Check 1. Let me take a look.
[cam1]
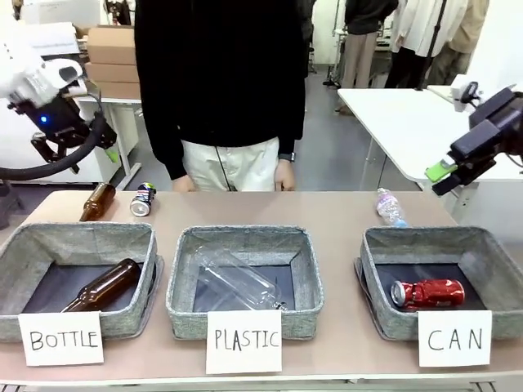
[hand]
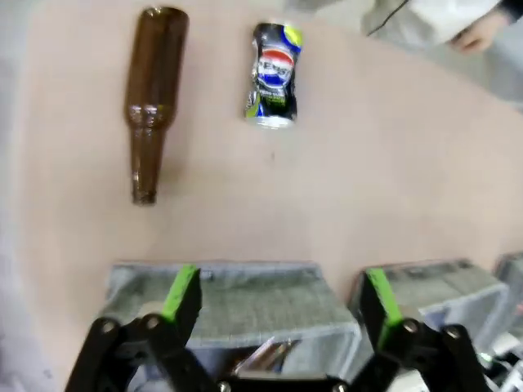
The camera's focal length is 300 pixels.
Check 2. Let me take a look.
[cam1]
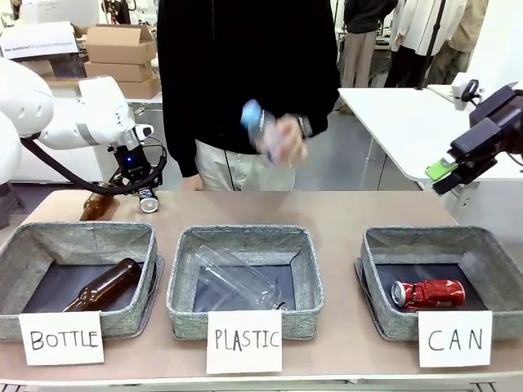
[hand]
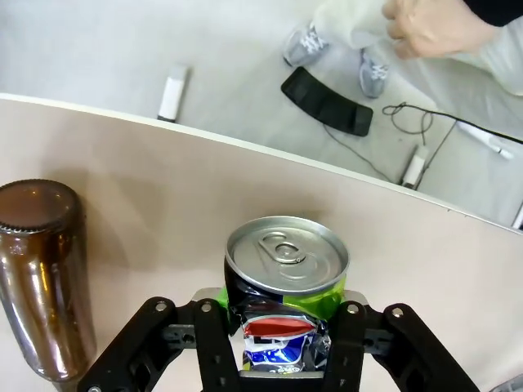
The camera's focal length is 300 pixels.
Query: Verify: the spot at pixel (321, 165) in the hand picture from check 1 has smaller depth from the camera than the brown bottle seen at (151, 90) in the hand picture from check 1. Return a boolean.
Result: False
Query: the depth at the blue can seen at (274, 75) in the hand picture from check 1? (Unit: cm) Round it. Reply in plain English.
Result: Around 28 centimetres.
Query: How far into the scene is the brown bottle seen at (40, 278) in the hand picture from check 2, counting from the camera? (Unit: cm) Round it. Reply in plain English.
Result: Approximately 9 centimetres.
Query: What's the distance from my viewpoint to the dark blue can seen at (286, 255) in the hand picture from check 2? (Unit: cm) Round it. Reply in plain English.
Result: The camera is 12 centimetres from the dark blue can seen at (286, 255) in the hand picture from check 2.
